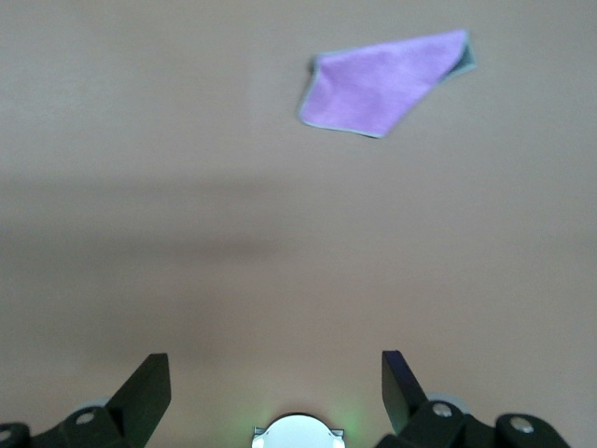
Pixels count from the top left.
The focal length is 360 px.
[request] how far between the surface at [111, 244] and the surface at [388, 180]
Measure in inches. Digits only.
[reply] 19.3
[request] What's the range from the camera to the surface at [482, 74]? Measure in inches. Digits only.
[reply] 22.2
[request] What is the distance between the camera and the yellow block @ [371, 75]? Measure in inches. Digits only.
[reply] Yellow block not found.
